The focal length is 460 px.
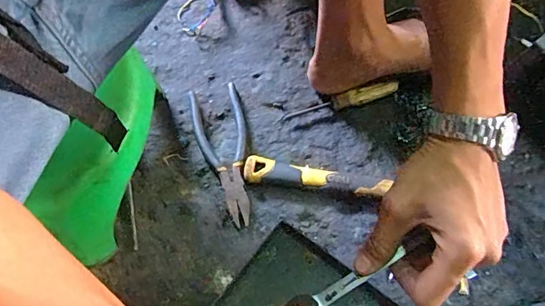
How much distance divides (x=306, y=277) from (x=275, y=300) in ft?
0.106

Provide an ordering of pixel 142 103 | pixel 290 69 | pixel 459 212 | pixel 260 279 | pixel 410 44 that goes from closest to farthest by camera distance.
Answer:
pixel 459 212 → pixel 260 279 → pixel 142 103 → pixel 410 44 → pixel 290 69

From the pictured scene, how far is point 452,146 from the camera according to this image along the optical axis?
324 millimetres

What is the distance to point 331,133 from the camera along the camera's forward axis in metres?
0.618

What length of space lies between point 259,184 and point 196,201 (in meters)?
0.082

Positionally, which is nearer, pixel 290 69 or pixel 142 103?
pixel 142 103

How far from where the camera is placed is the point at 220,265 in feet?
1.777

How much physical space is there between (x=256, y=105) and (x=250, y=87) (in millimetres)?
29

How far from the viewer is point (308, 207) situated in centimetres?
58.2

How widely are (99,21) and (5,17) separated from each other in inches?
2.35

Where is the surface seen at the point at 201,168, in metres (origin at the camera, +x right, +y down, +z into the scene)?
(-0.093, 0.020, 0.602)

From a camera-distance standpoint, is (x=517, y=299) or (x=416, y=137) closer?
(x=517, y=299)

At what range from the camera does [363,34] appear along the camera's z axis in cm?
54.4

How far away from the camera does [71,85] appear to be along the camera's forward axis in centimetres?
33.9

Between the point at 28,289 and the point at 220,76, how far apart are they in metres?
0.441

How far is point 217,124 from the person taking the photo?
0.631 m

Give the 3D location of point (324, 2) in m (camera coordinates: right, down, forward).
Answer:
(0.059, -0.169, 0.517)

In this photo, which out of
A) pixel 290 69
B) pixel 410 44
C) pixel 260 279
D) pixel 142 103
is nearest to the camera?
pixel 260 279

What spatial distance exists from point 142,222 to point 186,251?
0.215ft

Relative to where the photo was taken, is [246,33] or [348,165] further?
[246,33]

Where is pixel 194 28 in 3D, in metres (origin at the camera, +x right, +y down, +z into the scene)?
(-0.115, -0.183, 0.674)

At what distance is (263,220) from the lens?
0.574m

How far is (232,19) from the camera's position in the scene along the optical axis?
0.681 m
